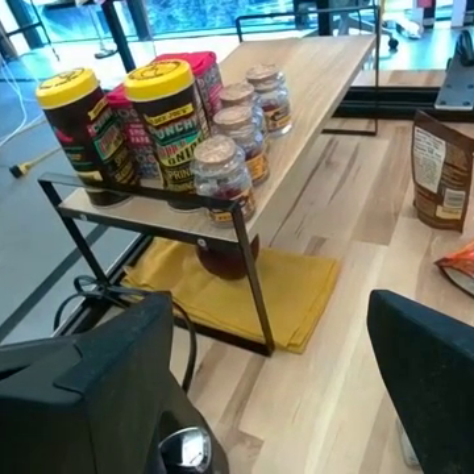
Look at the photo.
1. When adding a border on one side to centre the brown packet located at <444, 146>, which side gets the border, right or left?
Right
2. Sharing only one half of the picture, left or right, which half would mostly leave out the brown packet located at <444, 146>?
Left
